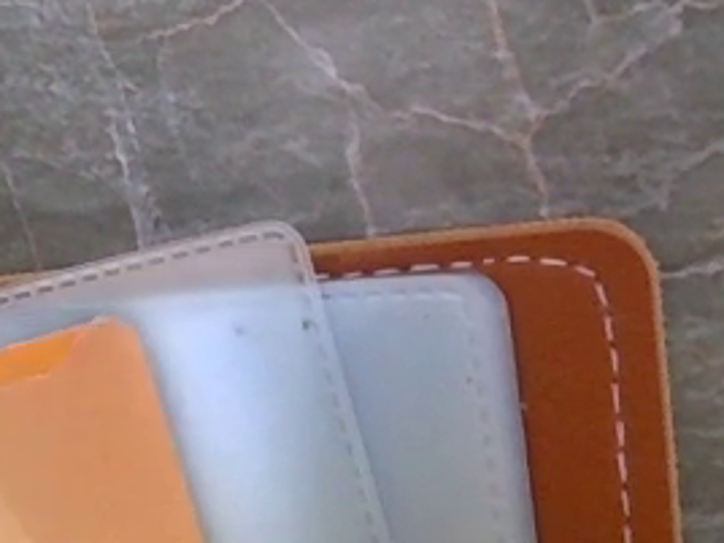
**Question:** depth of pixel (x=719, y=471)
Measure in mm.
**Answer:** Approx. 85mm

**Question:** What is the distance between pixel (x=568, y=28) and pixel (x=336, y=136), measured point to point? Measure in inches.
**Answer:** Approx. 0.8in

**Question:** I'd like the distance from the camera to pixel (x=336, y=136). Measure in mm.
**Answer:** Approx. 88mm

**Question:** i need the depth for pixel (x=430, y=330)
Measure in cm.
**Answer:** Approx. 8.4cm

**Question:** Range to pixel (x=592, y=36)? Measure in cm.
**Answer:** Approx. 8.1cm

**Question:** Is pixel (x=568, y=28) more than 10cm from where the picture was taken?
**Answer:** No

